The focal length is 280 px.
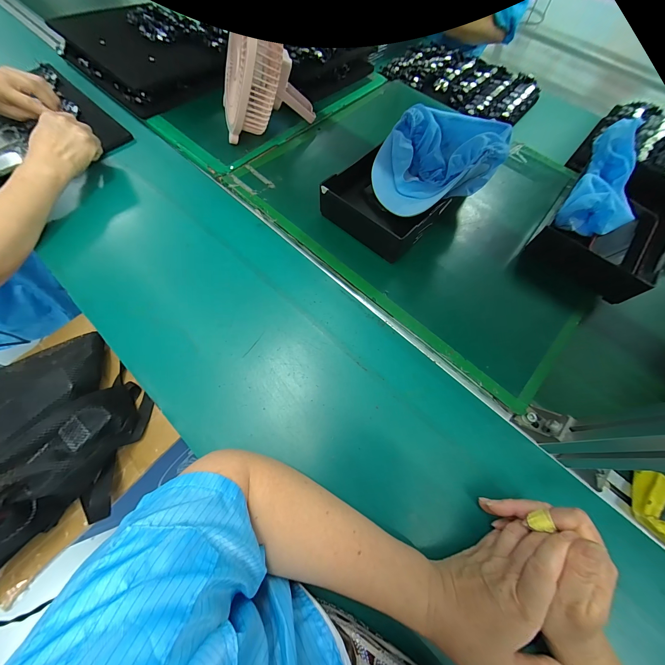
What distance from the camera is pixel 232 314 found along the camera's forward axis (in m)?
0.42

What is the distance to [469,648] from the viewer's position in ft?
0.75

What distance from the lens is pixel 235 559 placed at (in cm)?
21.5

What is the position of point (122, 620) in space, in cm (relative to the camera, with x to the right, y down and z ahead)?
(-10.3, 14.2, 13.9)

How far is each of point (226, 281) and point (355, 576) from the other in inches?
15.71

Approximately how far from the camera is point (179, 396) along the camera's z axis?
36.8cm

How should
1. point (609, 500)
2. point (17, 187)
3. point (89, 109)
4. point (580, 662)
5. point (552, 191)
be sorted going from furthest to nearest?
point (89, 109)
point (552, 191)
point (17, 187)
point (609, 500)
point (580, 662)

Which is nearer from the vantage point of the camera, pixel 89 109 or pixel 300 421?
pixel 300 421

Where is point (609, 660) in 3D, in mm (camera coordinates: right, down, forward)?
(226, 267, 230)

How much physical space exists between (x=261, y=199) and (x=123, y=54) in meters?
0.45

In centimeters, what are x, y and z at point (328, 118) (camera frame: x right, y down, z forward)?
(-0.9, -44.8, 59.1)

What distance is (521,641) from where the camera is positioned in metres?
0.22

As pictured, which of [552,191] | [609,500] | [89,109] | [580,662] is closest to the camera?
[580,662]

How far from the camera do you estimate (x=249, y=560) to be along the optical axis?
0.23 metres

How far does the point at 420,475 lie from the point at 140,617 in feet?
0.94

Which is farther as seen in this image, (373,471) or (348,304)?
(348,304)

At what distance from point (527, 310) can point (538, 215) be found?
19.8 centimetres

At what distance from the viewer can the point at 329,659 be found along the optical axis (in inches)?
7.76

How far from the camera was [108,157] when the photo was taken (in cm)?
53.8

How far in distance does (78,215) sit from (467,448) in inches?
28.14

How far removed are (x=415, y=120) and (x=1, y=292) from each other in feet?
2.91

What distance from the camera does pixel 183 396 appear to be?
368mm

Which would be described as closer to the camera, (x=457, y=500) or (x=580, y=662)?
(x=580, y=662)
